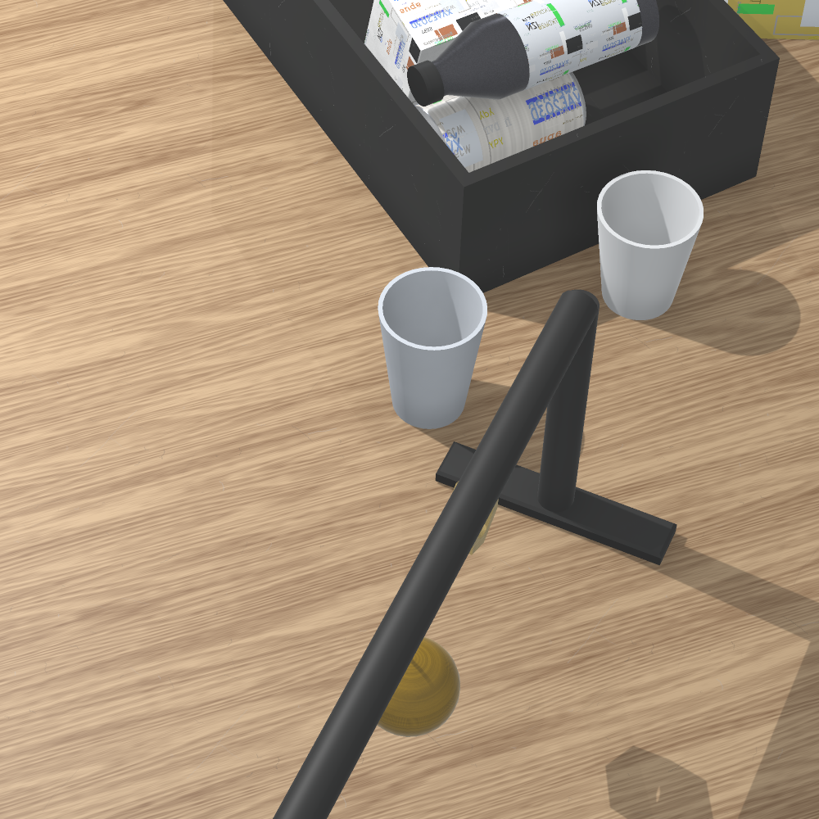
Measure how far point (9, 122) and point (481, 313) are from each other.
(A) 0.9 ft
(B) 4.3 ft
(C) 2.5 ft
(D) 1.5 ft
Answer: (D) 1.5 ft
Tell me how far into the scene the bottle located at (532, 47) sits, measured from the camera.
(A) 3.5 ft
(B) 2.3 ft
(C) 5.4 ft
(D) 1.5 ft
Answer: (C) 5.4 ft
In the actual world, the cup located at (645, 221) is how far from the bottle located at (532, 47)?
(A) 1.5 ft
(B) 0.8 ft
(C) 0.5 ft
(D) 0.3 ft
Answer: (C) 0.5 ft
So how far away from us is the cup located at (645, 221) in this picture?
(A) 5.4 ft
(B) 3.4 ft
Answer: (A) 5.4 ft
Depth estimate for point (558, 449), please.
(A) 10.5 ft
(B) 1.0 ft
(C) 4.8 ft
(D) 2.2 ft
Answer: (C) 4.8 ft
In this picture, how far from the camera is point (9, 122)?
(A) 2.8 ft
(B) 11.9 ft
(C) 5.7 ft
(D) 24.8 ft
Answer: (C) 5.7 ft
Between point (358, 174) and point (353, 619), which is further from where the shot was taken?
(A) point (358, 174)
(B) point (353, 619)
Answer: (A) point (358, 174)
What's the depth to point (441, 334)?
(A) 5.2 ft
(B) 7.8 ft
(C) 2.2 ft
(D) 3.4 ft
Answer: (A) 5.2 ft
